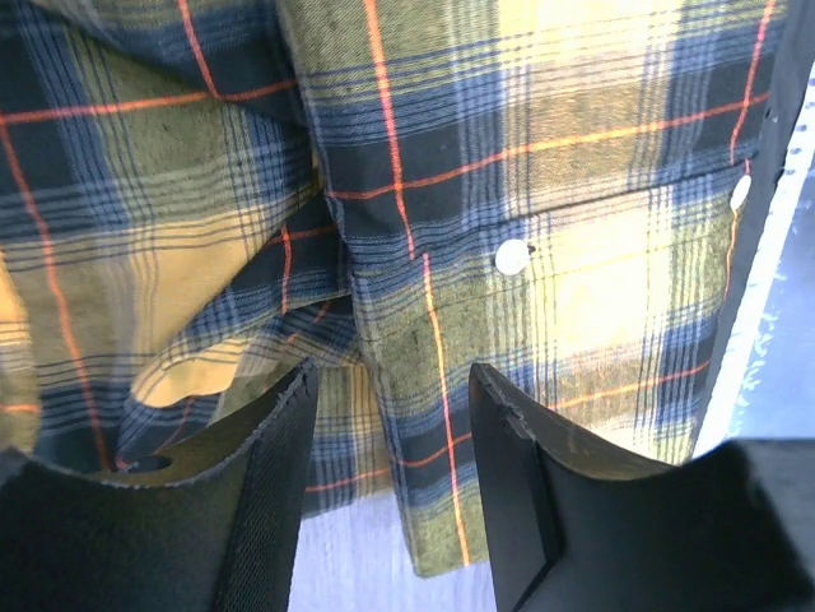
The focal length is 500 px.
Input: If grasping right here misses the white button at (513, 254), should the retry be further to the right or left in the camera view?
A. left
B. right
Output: B
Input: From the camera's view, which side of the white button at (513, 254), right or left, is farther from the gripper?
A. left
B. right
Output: B
